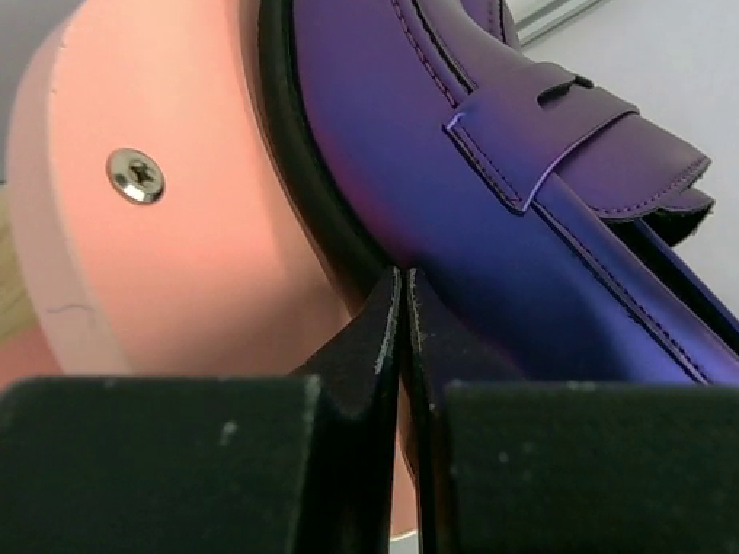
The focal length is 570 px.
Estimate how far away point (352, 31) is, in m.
0.15
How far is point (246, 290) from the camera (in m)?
0.13
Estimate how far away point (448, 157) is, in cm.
13.4
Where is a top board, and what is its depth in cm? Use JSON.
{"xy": [165, 285], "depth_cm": 11.3}
